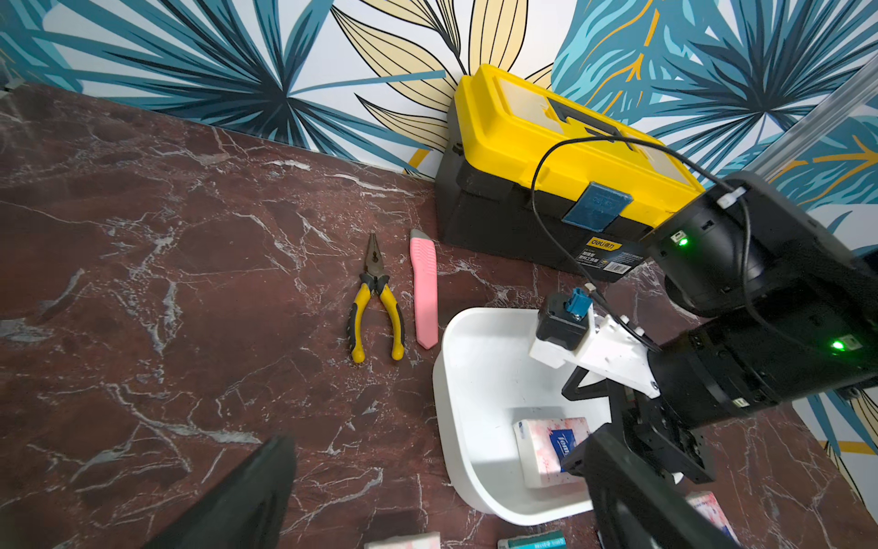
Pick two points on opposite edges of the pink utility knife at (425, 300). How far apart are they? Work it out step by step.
Physical size ~ 15.1 cm
Opposite edges: (421, 231), (429, 348)
Size in pixels = sqrt((429 - 421)**2 + (348 - 231)**2) = 117 px
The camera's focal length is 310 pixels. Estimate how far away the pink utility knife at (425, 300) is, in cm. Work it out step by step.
Distance from the camera = focal length * physical size / size in pixels = 310 * 15.1 / 117 = 40.0 cm
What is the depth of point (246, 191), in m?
0.37
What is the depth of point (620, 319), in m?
0.24
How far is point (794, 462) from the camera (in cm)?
44.3
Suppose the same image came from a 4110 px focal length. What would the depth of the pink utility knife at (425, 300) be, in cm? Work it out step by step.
Distance from the camera = focal length * physical size / size in pixels = 4110 * 15.1 / 117 = 530.4 cm
